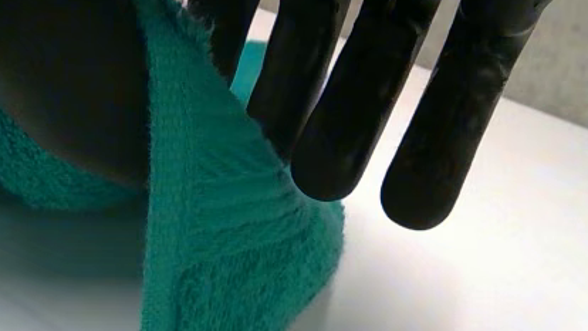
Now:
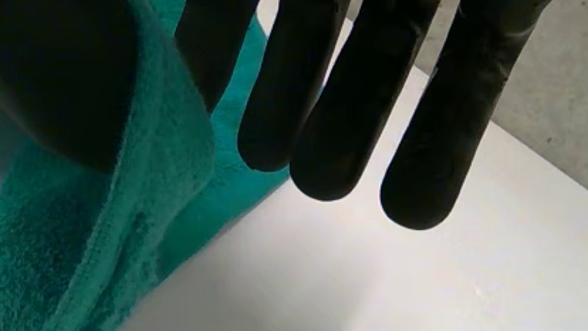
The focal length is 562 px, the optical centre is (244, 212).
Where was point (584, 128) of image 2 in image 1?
out of view
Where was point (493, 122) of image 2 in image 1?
[581, 127]
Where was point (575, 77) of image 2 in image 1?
out of view
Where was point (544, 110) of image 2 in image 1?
out of view
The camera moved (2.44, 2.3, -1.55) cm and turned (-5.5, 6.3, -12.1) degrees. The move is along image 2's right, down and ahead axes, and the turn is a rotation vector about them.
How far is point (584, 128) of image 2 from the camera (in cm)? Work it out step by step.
Match in image 1: out of view, so can't triangulate
Estimated depth ≈ 57.2 cm
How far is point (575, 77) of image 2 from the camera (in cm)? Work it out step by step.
Match in image 1: out of view, so can't triangulate
Estimated depth ≈ 56.0 cm
